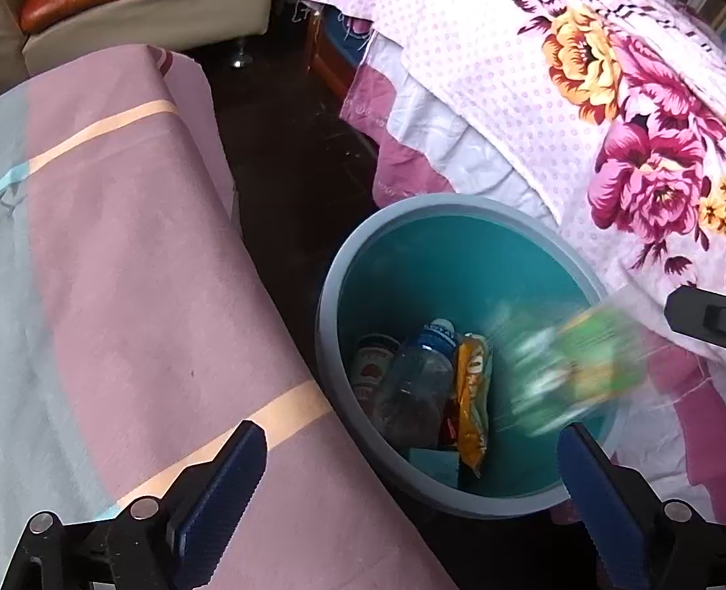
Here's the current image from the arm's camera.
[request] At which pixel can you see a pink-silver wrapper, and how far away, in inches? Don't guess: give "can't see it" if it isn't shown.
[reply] can't see it
[request] Give the pixel coordinates of the orange snack packet. Don't guess: give "can't see it" if it isn't shown.
[reply] (473, 400)
[request] Locate a can with one point. Don't guess: give "can't see it" if it isn't shown.
[reply] (371, 364)
[request] Point to the plastic bottle, then give the depth in inches. Don't guess: give "can't see it" if it isn't shown.
[reply] (421, 380), 13 inches
